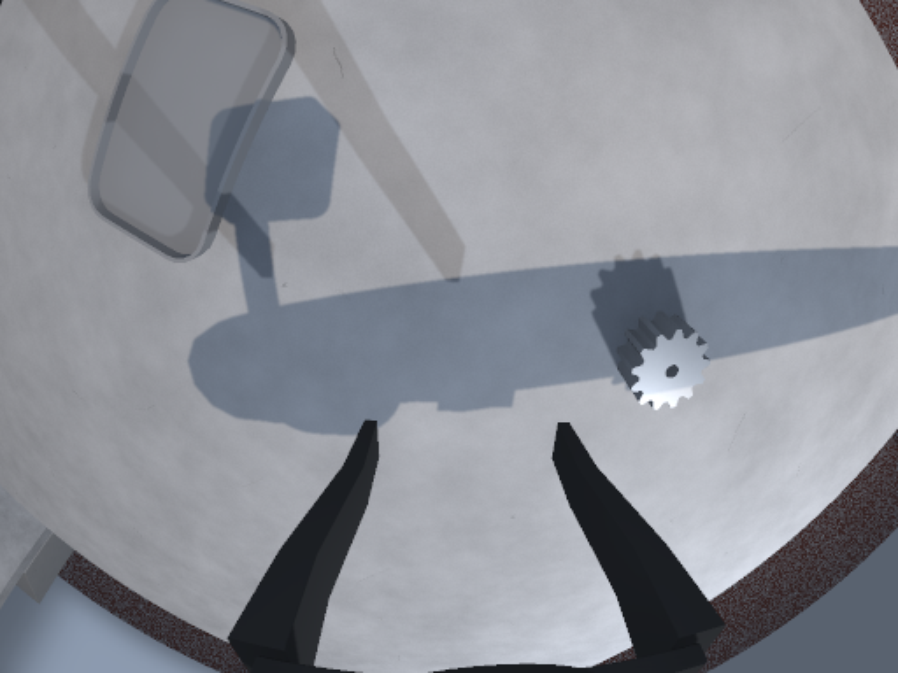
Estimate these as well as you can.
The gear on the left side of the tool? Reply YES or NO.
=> NO
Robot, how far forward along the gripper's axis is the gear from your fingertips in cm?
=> 1.9
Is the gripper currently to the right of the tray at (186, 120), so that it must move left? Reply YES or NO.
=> YES
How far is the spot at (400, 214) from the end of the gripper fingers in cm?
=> 9.4
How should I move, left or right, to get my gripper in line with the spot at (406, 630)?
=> left
